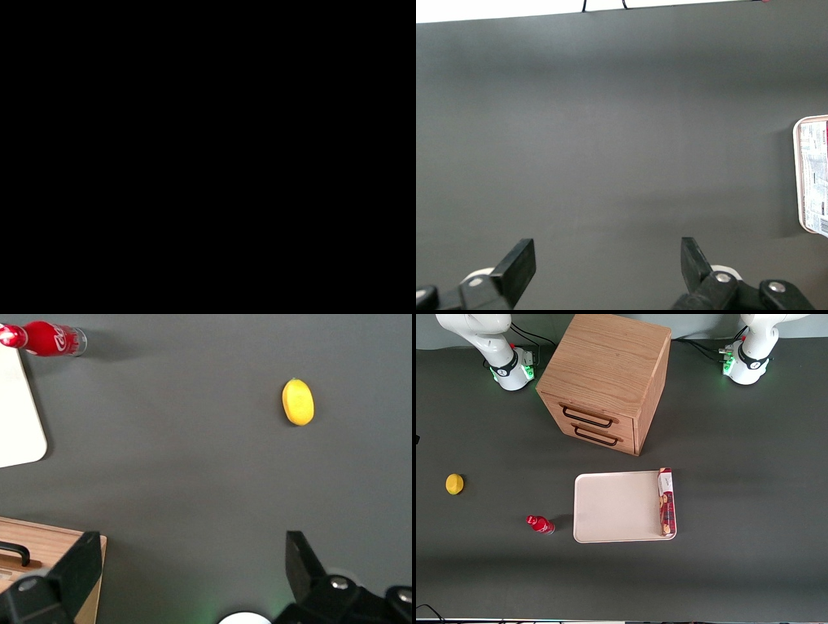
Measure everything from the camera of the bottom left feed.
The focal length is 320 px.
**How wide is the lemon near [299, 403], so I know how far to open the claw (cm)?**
Roughly 5.3cm

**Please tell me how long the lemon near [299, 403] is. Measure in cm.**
Roughly 8.3cm

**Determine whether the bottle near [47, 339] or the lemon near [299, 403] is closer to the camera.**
The bottle

